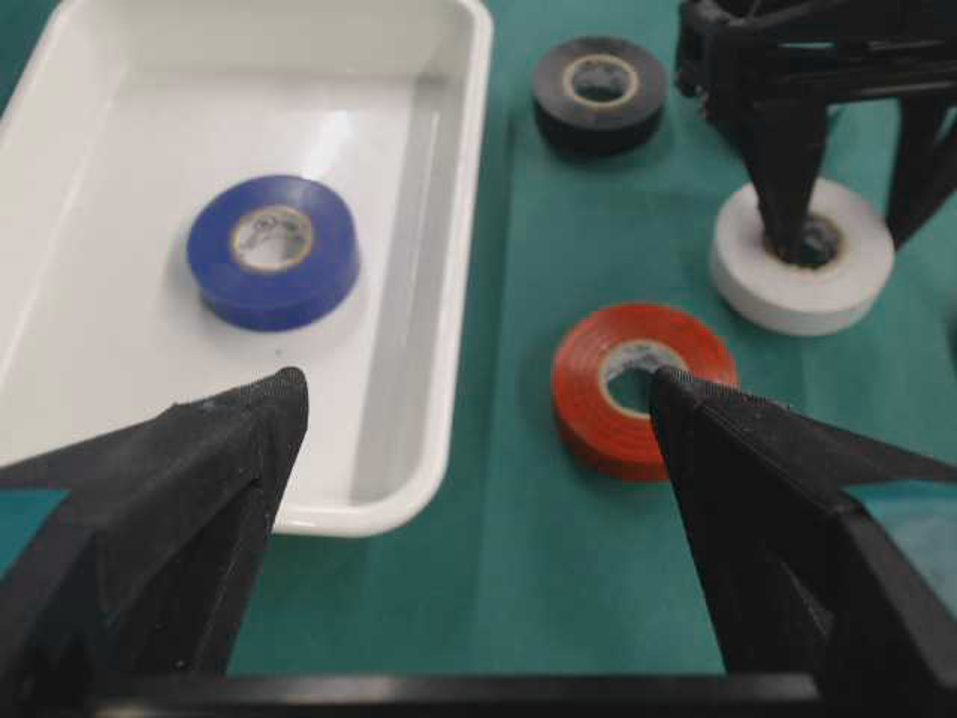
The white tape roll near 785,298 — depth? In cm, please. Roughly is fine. Looks like 40 centimeters.
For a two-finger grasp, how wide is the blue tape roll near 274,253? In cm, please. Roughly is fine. It measures about 7 centimeters.
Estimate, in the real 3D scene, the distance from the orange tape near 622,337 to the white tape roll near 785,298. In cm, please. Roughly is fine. My estimate is 7 centimeters.
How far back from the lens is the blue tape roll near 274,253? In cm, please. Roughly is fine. The camera is 43 centimeters from the blue tape roll near 274,253.
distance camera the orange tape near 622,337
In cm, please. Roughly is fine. Roughly 39 centimeters.
